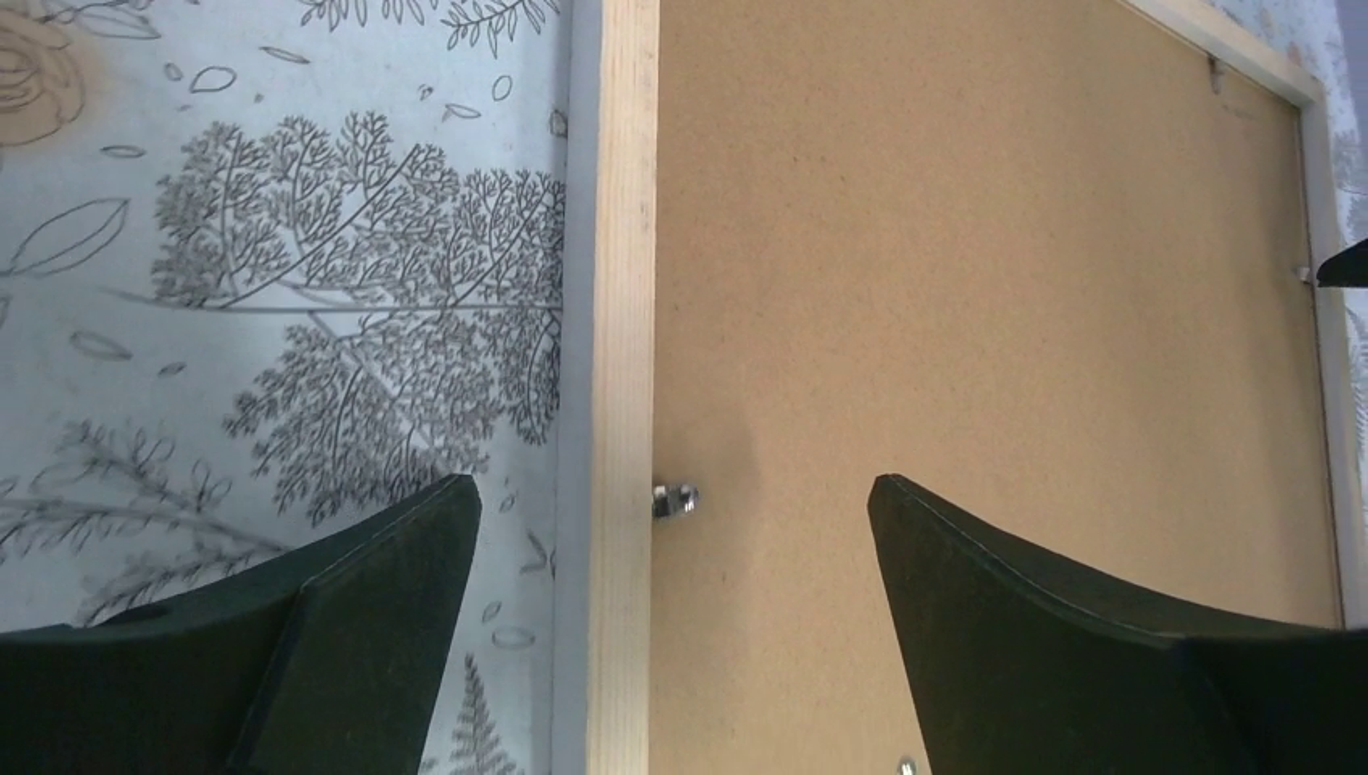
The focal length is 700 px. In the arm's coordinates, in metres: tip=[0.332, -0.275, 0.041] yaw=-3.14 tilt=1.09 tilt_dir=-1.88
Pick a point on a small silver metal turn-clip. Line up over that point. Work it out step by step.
Small silver metal turn-clip: at (671, 499)
Where the gripper would land: (638, 482)
Error right in the image: about 0.012 m
Error up in the image: about -0.004 m
Image right, in the arm's axes = (cos(yaw), sin(yaw)) = (cos(-3.14), sin(-3.14)) = (-1.000, -0.002)
Image up, in the arm's axes = (-sin(yaw), cos(yaw)) = (0.002, -1.000)
Move = error right * image right + error up * image up = 0.012 * (-1.000, -0.002) + (-0.004) * (0.002, -1.000) = (-0.012, 0.004) m
Goal = tip + move = (0.332, -0.275) + (-0.012, 0.004) = (0.320, -0.271) m
Length of the move = sqrt((-0.012)^2 + 0.004^2) = 0.013 m
Lined up to begin with (within 0.02 m)? 0.013 < 0.02, so yes
